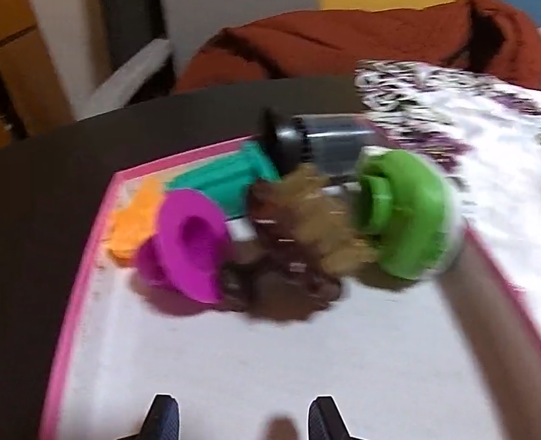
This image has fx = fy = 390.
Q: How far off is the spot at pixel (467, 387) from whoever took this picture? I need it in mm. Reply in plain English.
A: Around 133 mm.
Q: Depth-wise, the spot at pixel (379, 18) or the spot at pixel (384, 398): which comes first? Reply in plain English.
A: Pretty sure it's the spot at pixel (384, 398).
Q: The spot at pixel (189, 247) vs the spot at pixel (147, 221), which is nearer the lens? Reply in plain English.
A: Looks like the spot at pixel (189, 247).
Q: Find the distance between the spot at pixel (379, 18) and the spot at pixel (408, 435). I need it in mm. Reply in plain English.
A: It comes to 818 mm.
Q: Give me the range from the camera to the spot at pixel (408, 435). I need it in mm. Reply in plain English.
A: The depth is 122 mm.
